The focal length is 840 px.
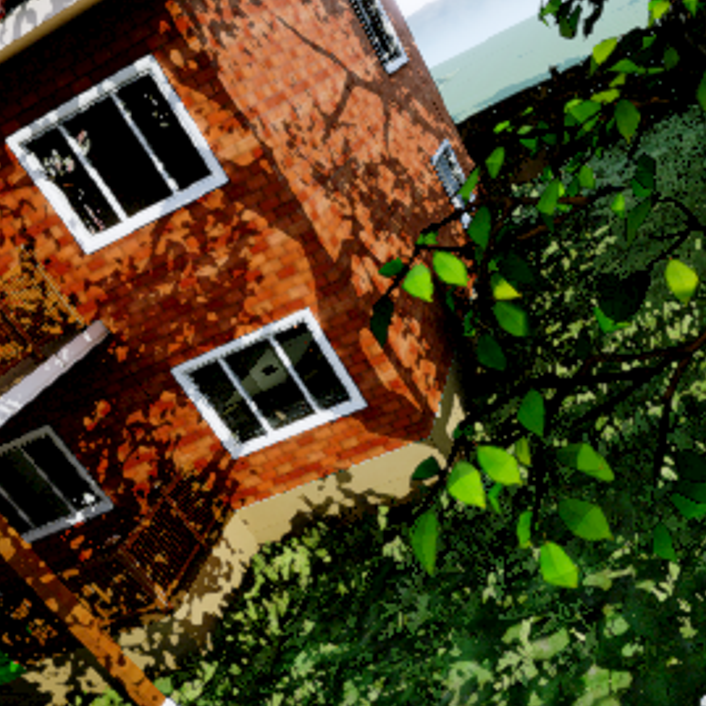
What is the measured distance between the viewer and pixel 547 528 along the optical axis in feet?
27.9

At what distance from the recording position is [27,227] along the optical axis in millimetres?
10470

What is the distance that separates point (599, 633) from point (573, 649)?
10.5 inches

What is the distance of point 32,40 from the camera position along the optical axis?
367 inches

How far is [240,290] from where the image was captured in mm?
10164

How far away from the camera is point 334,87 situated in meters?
12.3

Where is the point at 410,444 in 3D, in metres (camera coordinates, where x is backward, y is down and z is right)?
(-10.53, 1.18, 0.79)

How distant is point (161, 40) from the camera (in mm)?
9166

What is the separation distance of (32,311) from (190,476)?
9.02 feet

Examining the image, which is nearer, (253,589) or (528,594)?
(528,594)

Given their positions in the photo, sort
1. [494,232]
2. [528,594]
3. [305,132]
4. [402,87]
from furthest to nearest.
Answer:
[402,87] → [305,132] → [528,594] → [494,232]

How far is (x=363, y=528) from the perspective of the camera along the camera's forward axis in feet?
35.1

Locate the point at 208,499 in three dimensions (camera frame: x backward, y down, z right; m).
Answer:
(-11.41, 1.98, -1.80)

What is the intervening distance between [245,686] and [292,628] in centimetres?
79

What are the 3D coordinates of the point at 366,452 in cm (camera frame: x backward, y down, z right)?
(-1073, 130, 23)

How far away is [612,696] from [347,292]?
5410 mm

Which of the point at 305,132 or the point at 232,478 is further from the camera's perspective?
the point at 232,478

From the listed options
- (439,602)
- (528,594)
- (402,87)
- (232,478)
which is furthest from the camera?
(402,87)

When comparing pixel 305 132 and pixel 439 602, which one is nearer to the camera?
pixel 439 602

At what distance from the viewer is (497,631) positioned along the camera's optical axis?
7.69 meters

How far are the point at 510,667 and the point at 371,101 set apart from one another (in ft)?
30.8

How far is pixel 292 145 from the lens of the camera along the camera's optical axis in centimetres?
1017

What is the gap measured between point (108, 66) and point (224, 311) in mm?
2768
